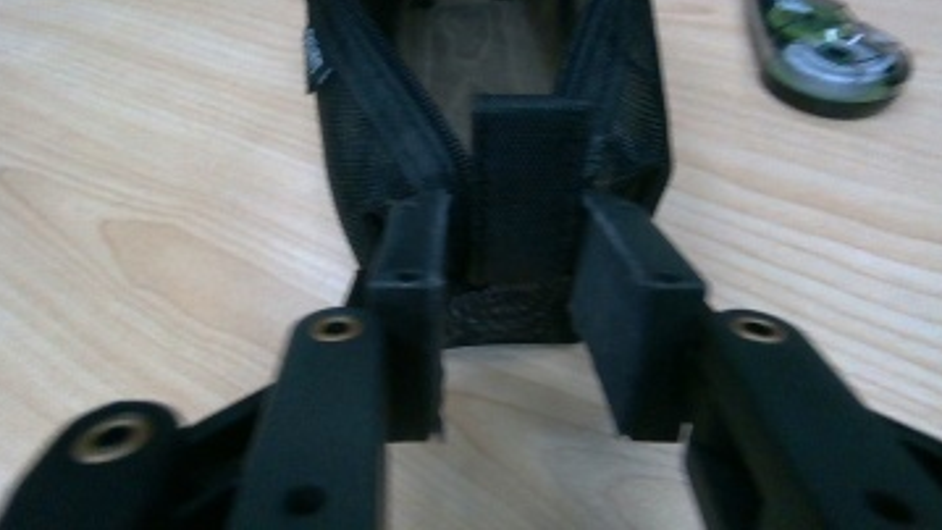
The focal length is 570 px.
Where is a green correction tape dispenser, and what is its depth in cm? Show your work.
Pixel: (833, 64)
Endpoints: (751, 29), (901, 84)
Size in the image = √((901 − 751)² + (84 − 29)²) = 160 px
True size ≈ 5.9 cm
Distance from the camera = focal length × true size / size in the image = 570 × 5.9 / 160 = 21.0 cm
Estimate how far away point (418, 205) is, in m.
0.095
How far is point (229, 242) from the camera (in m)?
0.182
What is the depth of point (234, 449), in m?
0.066
